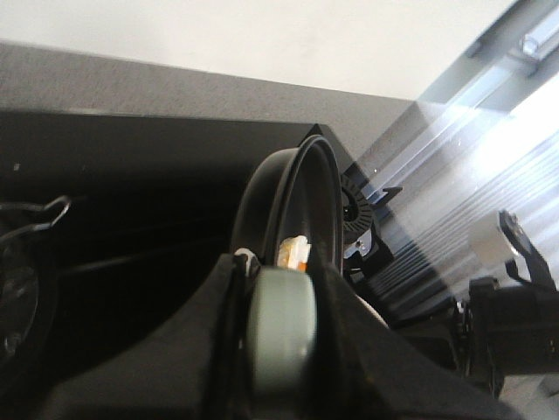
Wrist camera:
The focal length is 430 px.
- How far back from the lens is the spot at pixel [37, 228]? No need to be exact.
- Somewhere near 34 centimeters.
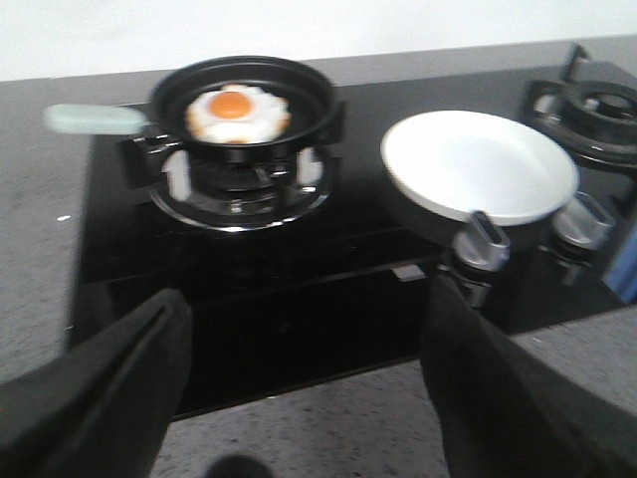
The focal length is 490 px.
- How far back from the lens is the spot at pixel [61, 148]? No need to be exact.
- Somewhere near 52 centimeters.
